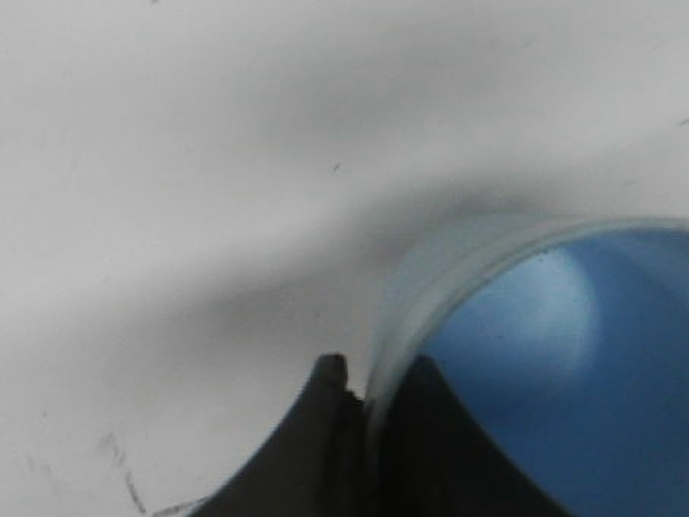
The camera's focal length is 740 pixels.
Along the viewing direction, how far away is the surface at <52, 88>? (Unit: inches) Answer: Depth: 8.0 inches.
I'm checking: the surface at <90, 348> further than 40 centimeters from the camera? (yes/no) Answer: no
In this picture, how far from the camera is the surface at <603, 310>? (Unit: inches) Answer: The depth is 7.4 inches.
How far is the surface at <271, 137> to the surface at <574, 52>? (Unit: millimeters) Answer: Somewhere around 87 millimeters.
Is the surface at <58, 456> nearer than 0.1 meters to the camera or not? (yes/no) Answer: no
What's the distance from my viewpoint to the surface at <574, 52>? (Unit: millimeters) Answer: Roughly 203 millimeters.
